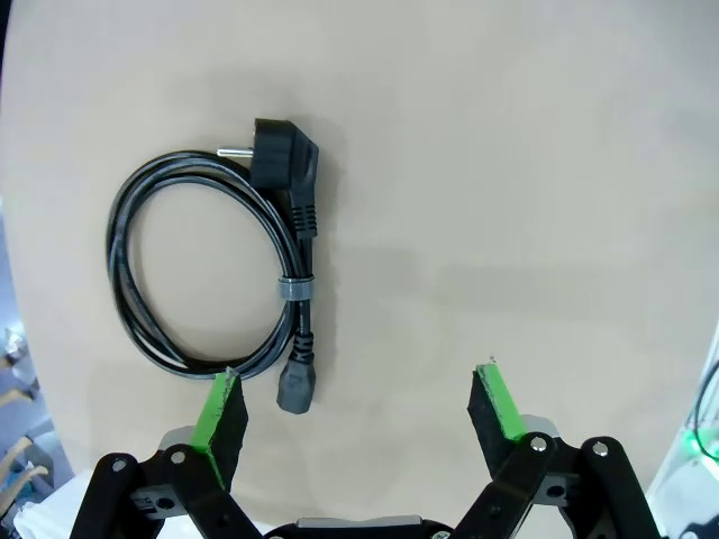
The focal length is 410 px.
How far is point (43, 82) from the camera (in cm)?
23.0
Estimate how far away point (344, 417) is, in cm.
27.0
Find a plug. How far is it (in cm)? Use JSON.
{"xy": [296, 392], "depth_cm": 24.7}
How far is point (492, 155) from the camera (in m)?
0.211
